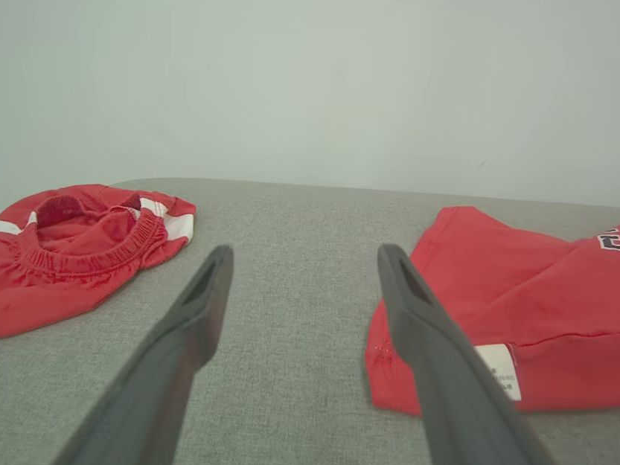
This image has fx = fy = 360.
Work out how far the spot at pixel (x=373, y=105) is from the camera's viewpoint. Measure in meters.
0.615 meters.
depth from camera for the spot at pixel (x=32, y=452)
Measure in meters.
0.176 meters.
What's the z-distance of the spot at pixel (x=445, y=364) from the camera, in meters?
0.070 meters.
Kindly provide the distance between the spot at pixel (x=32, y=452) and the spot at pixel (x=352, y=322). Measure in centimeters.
20.4 centimeters.
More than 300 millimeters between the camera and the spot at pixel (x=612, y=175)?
Yes.
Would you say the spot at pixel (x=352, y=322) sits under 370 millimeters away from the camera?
Yes.
